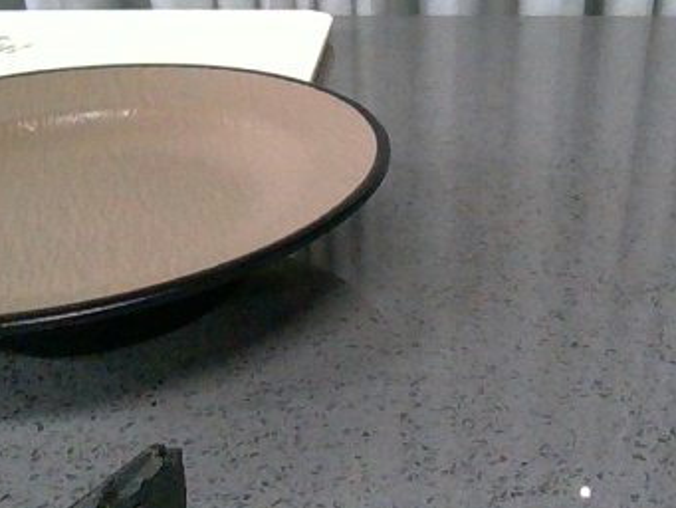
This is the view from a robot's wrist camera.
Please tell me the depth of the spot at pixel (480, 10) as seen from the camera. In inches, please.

29.1in

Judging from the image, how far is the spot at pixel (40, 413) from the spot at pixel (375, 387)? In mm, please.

99mm

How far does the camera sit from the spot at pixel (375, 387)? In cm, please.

24.0cm

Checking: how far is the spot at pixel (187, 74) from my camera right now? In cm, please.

37.9cm

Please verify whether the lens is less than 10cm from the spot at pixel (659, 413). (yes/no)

no

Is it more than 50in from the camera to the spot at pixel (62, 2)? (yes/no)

no

